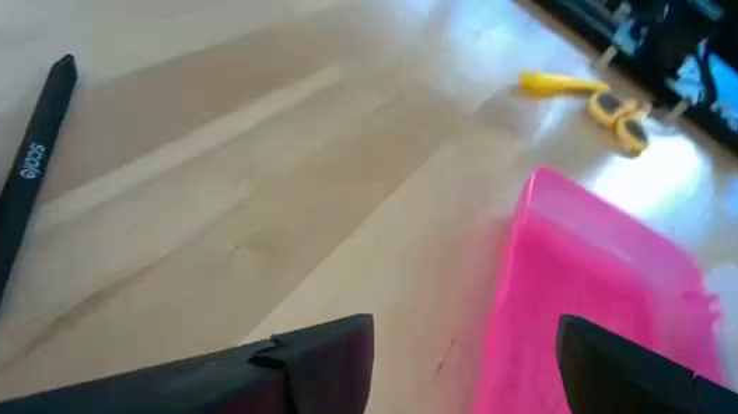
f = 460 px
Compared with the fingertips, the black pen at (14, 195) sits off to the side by 158 mm left.
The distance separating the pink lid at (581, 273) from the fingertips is 202 mm.
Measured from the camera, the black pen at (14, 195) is 167 mm away.
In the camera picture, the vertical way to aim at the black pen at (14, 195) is up.
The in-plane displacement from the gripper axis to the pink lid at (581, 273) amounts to 97 mm right and 52 mm down.
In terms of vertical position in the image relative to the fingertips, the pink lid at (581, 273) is further up.
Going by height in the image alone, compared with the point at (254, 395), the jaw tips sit higher.
